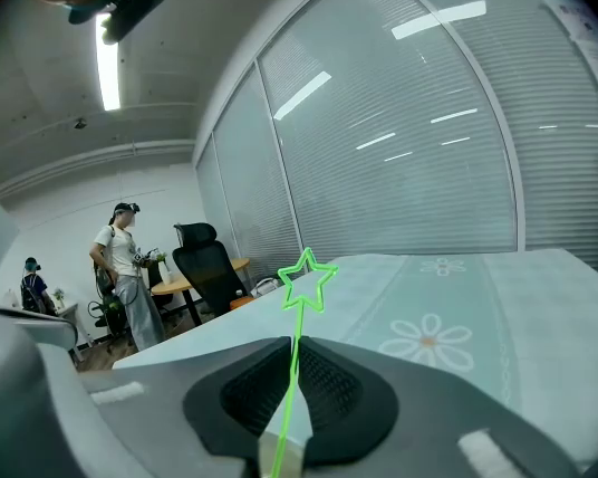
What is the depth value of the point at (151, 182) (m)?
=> 2.40 metres
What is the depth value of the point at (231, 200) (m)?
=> 1.84 metres
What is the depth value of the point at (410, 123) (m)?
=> 0.54 metres
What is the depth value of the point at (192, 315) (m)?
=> 1.51 metres
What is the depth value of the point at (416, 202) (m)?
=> 0.61 metres
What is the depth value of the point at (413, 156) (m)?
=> 0.57 metres
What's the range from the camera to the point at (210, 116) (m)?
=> 1.82 metres
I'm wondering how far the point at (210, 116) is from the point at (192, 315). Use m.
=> 2.45 metres
